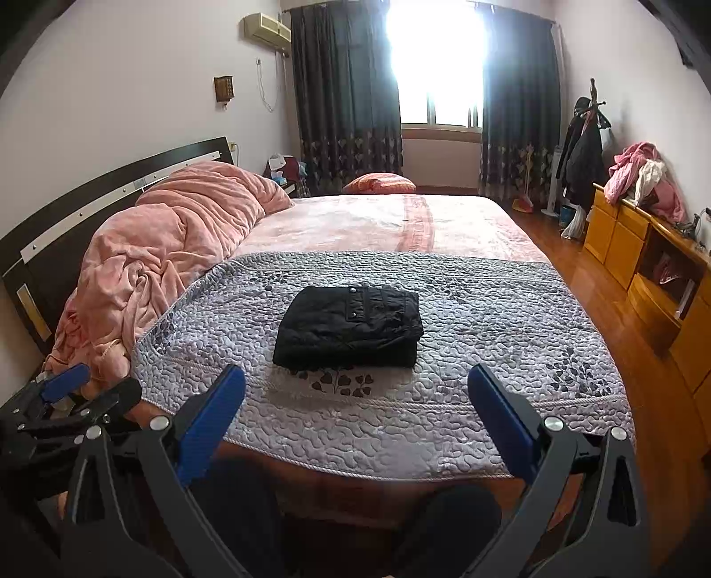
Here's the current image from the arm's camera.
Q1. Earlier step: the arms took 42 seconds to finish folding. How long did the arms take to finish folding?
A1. The arms took 42 seconds to finish folding.

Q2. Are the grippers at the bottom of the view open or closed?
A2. They look open, with nothing held between their jaws.

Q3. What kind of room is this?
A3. A bedroom

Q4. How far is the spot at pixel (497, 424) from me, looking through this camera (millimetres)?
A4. Roughly 77 mm from the viewpoint.

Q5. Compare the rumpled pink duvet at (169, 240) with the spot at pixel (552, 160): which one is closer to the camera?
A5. The rumpled pink duvet at (169, 240), by the look of it.

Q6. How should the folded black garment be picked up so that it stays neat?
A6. Support it from underneath on both sides and lift it level so it doesn't unfold.

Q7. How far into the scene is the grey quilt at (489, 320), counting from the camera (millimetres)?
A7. Approximately 680 mm.

